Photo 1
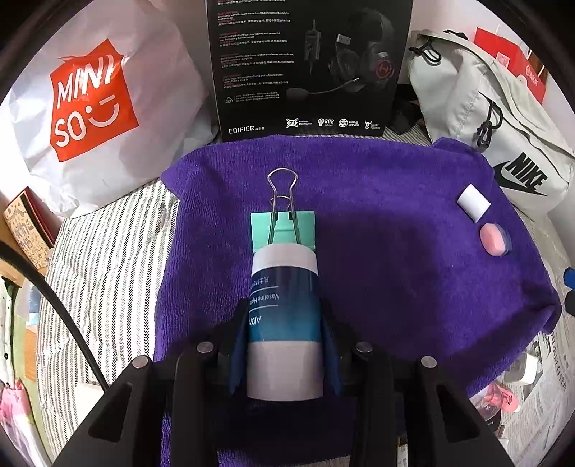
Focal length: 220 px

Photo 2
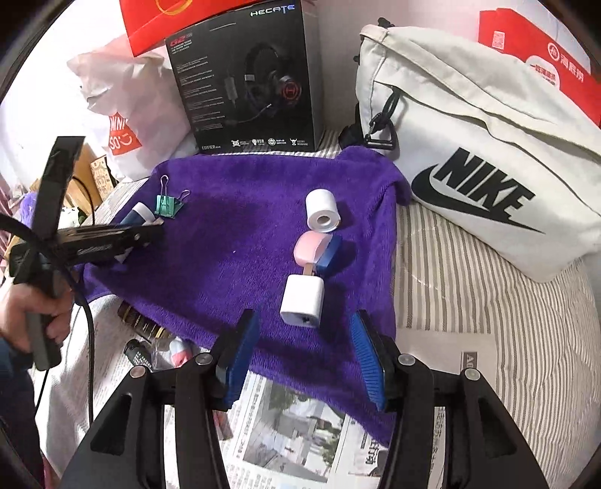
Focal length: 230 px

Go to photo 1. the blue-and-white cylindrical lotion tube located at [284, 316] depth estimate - 89 mm
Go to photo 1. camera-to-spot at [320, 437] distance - 85 mm
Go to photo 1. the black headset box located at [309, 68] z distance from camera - 165 mm
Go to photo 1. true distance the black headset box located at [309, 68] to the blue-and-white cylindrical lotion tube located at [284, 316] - 223 mm
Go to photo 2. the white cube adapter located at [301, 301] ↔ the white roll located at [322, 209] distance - 86 mm
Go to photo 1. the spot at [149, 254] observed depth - 151 mm
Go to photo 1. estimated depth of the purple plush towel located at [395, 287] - 133 mm
